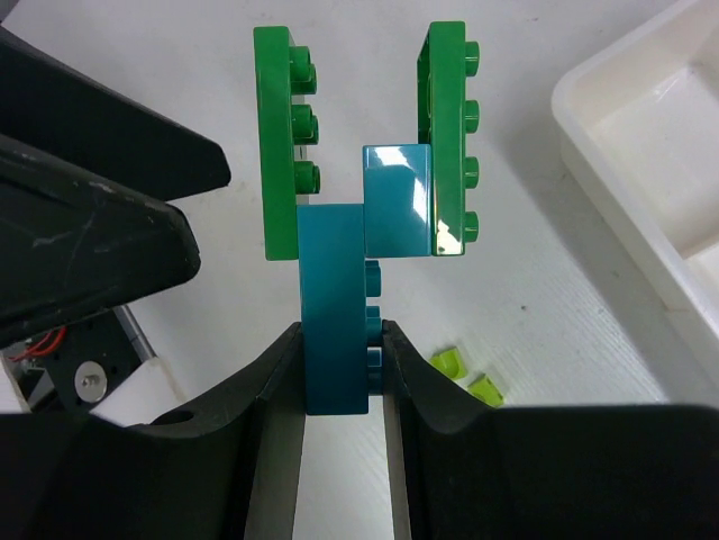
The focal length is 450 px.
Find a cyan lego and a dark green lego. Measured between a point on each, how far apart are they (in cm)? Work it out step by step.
Cyan lego: at (396, 171), depth ≈ 12.2 cm
Dark green lego: at (285, 73), depth ≈ 11.8 cm
Offset across the image ≈ 3.9 cm
Depth offset = 12.2 − 11.8 = 0.4 cm
Distance = √(offset across the image² + depth offset²) = √(3.9² + 0.4²) = 3.9 cm
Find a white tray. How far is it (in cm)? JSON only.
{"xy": [637, 109], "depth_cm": 22.4}
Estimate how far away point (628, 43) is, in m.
0.175
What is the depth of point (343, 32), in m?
0.282
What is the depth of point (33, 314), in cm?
7.1
